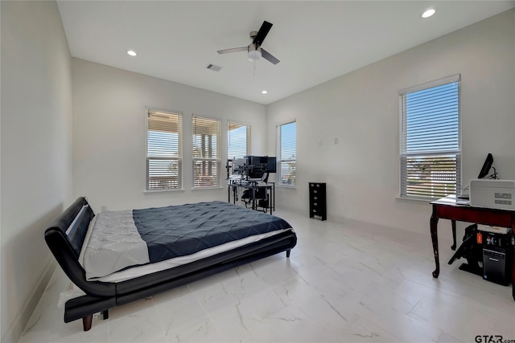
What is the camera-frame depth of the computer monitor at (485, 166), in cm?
253.5
